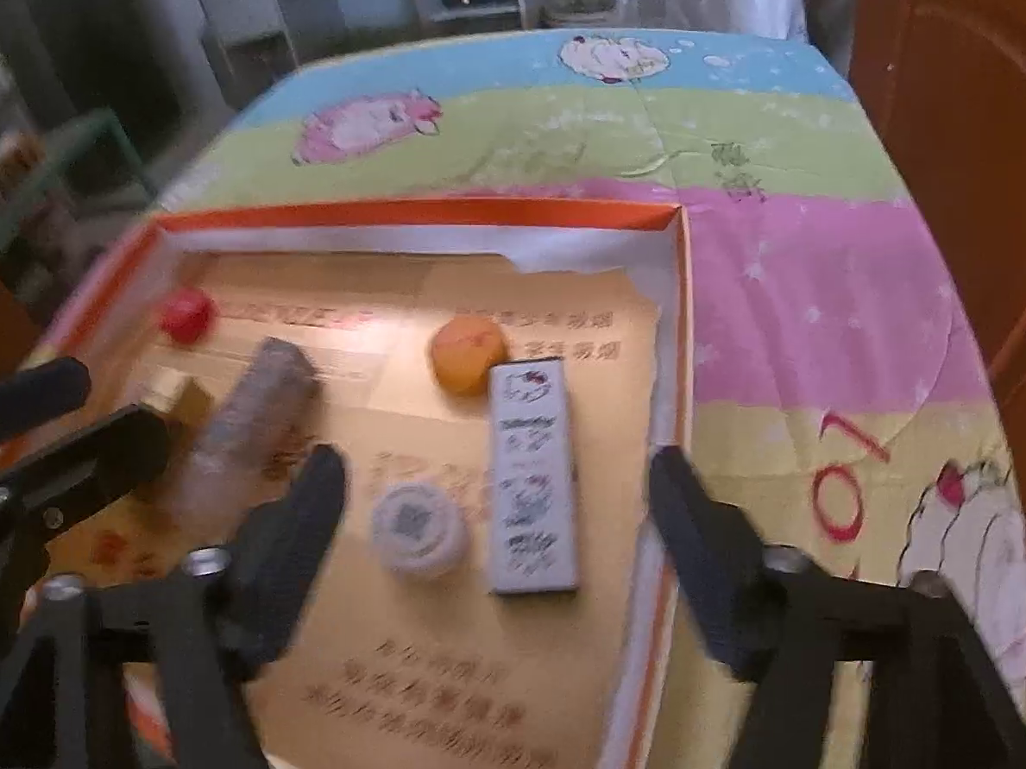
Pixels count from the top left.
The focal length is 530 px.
Prompt: How broad is the white cartoon-cat box? In cm, please.
Response: 2.5cm.

Prompt: What depth would a depth sensor at the camera report for the white cartoon-cat box?
A) 42.0cm B) 15.1cm C) 25.2cm D) 9.1cm
Response: B) 15.1cm

Prompt: How much is the distance from the white round lid at [418, 530] to the white cartoon-cat box at [533, 478]?
A) 7.9cm B) 1.7cm C) 3.7cm D) 0.8cm
Response: C) 3.7cm

Prompt: i need the depth for the white round lid
A) 14.4cm B) 8.9cm C) 5.4cm
Response: A) 14.4cm

